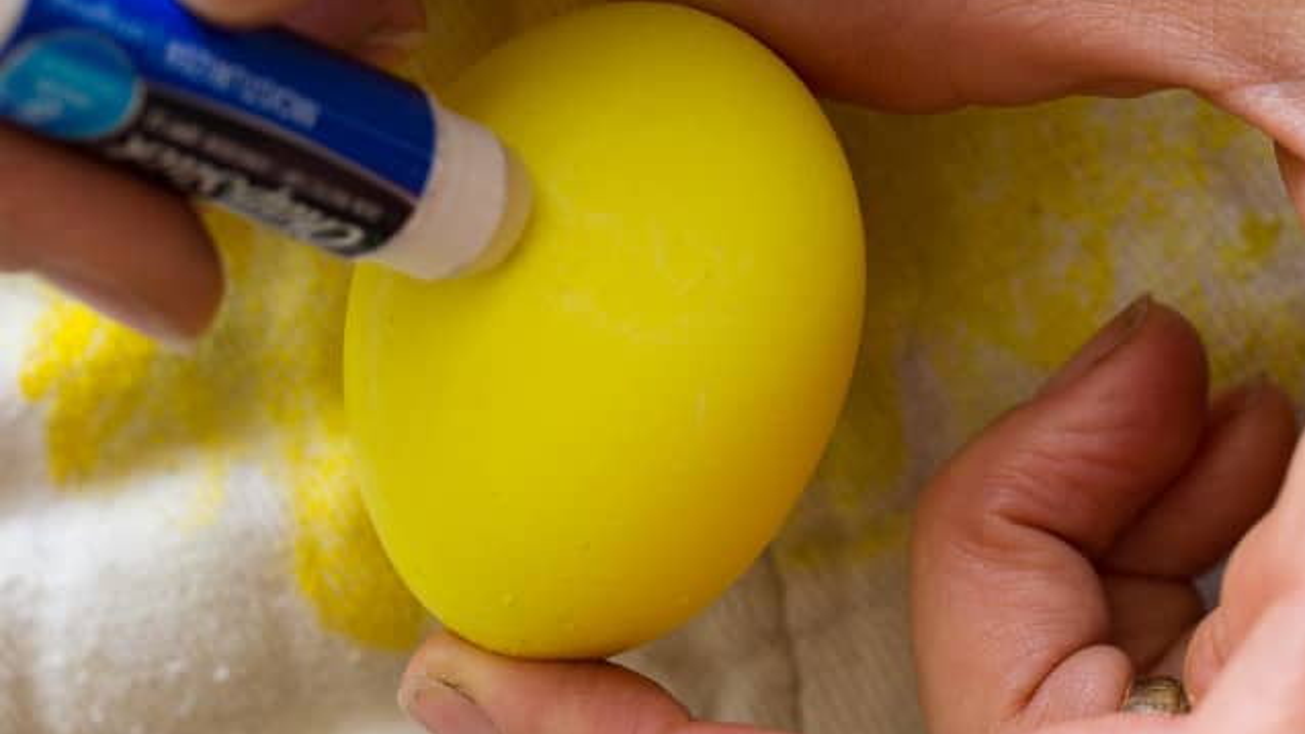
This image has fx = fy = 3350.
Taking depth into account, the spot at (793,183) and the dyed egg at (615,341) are 0.021 meters apart.
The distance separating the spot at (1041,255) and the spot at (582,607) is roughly 0.065 meters.
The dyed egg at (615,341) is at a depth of 0.277 meters.
